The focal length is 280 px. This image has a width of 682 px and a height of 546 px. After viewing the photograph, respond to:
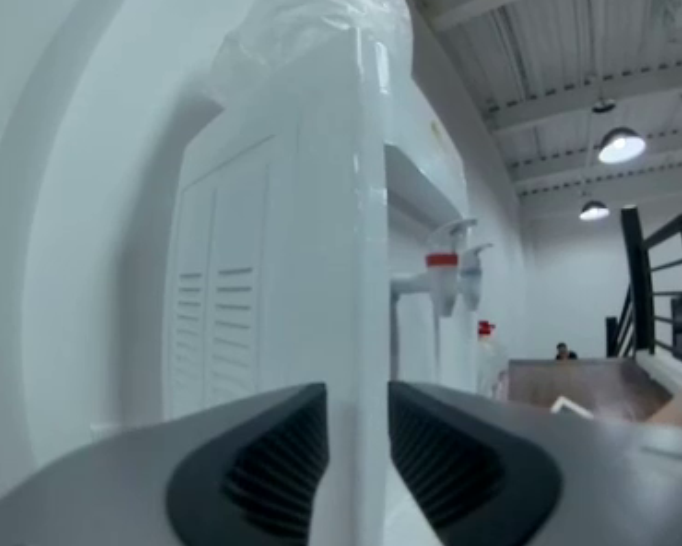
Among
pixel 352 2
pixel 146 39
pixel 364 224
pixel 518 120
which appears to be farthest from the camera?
pixel 518 120

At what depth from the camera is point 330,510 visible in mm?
132

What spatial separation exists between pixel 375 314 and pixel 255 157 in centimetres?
15.4

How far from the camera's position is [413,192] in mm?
228

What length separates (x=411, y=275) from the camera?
211 millimetres

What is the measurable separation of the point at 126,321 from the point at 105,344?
1.84 inches

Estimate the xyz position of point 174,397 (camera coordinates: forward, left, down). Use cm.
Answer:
(25.7, 17.5, 13.4)

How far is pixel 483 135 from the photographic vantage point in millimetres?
2702

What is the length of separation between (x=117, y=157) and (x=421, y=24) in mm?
2250

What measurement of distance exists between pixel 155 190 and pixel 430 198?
1.447 feet

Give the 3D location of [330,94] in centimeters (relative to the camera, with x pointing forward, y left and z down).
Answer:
(16.0, 0.6, -11.6)

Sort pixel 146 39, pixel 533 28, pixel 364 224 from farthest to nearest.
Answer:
pixel 533 28 → pixel 146 39 → pixel 364 224

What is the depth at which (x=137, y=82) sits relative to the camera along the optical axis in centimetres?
36.9

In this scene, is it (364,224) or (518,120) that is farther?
(518,120)

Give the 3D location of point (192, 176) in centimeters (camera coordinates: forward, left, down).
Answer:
(28.0, 16.8, -10.8)

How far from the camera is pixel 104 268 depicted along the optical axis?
351 mm

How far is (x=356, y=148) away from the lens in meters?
0.15

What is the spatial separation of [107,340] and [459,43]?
9.926ft

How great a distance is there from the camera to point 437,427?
8.0 cm

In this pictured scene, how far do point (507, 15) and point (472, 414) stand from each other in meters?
2.93

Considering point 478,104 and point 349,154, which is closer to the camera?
point 349,154

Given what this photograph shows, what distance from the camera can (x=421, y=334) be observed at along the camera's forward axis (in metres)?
0.26

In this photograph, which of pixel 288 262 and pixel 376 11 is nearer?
pixel 288 262
